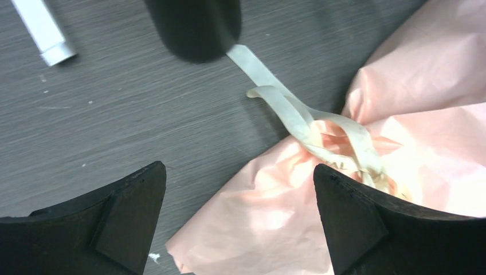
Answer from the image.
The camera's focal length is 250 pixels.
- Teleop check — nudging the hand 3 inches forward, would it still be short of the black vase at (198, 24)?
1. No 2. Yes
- 2
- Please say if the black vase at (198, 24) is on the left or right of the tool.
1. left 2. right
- 1
